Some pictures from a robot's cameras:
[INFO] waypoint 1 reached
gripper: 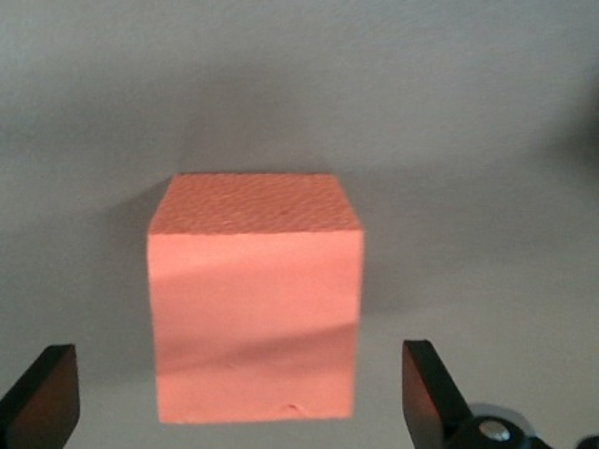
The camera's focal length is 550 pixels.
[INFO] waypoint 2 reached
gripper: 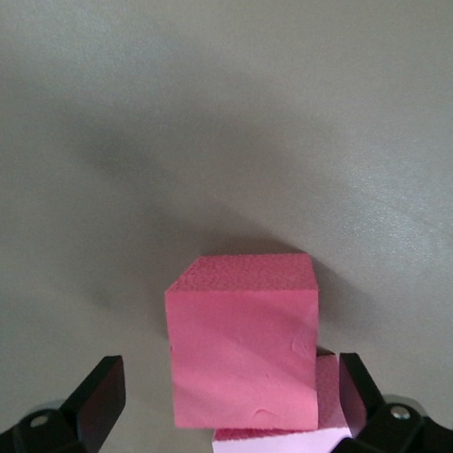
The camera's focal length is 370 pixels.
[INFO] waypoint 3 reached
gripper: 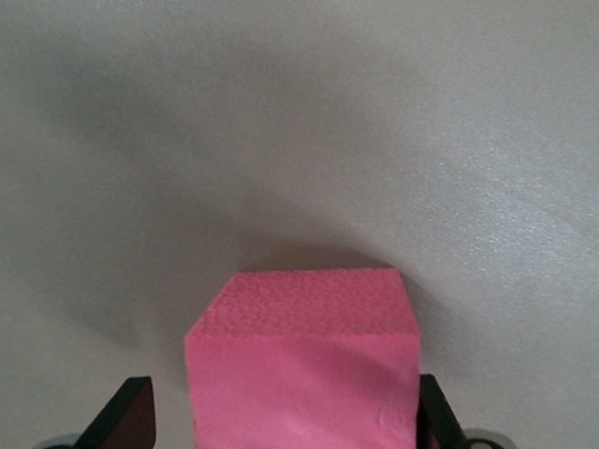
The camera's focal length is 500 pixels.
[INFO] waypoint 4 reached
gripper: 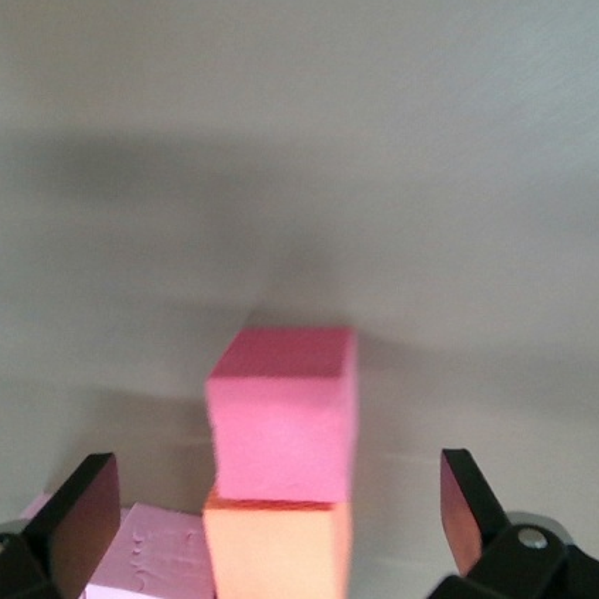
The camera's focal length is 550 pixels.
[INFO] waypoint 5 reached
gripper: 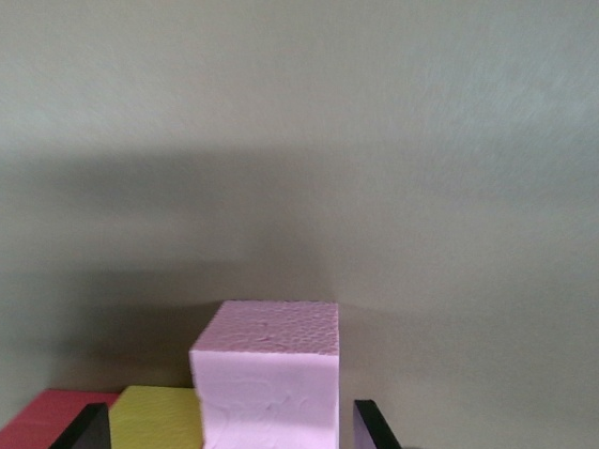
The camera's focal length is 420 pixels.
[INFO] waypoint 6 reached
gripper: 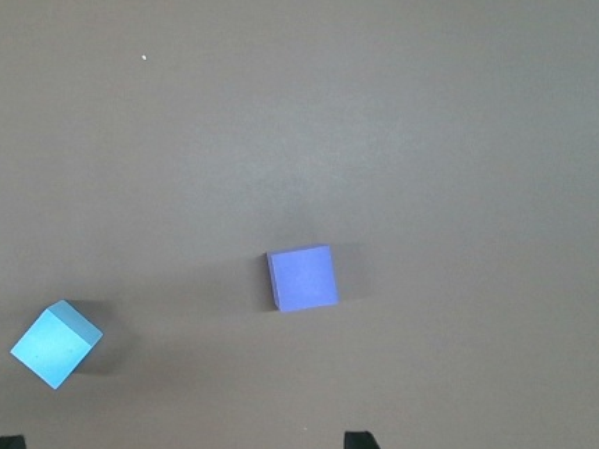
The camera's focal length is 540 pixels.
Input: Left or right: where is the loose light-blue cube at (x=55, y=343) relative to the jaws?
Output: The answer is left.
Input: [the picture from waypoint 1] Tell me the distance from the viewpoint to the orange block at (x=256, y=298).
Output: That's 0.158 m.
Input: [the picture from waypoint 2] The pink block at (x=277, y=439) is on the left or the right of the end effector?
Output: I'd say right.
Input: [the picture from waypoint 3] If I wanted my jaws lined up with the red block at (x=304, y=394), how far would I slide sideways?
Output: Roughly 0.008 m to the right for the red block at (x=304, y=394).
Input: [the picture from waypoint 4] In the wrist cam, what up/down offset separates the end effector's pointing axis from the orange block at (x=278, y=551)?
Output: 0.078 m down in the tool frame.
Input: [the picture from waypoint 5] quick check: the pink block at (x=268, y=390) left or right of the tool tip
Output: The answer is right.
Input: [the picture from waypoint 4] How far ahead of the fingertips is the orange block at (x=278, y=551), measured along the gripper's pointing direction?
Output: Roughly 0.070 m ahead of the tips.
